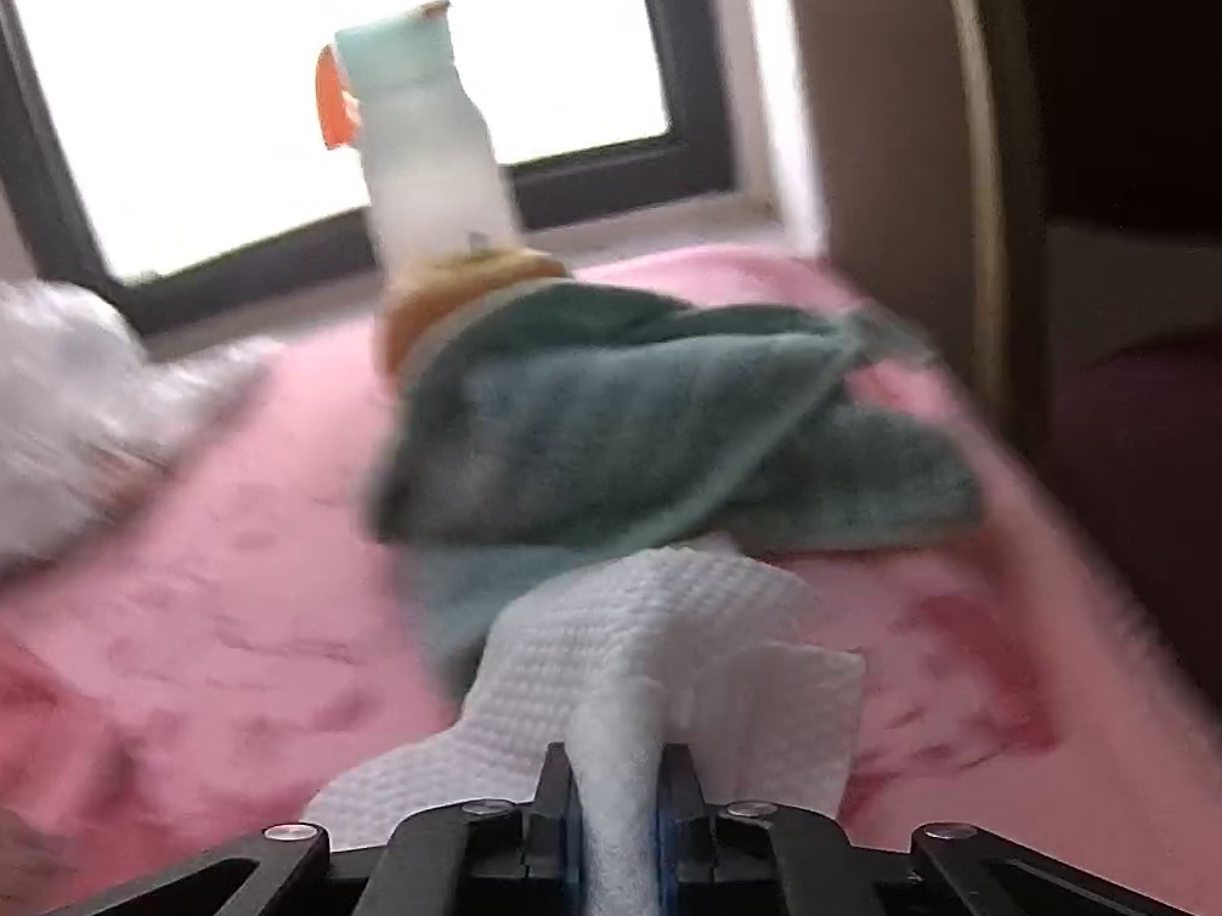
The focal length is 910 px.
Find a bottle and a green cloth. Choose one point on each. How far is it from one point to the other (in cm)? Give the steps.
Bottle: pixel (390, 91), depth ≈ 33.3 cm
Green cloth: pixel (572, 425), depth ≈ 23.6 cm
Offset across the image ≈ 18.6 cm
Depth offset = 33.3 − 23.6 = 9.7 cm
Distance = √(offset across the image² + depth offset²) = √(18.6² + 9.7²) = 21.0 cm
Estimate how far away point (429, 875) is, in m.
0.08
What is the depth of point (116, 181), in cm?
56.2
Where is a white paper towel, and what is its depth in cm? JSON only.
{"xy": [646, 650], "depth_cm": 13.4}
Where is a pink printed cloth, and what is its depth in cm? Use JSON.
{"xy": [235, 628], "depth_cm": 28.6}
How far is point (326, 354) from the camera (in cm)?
46.0
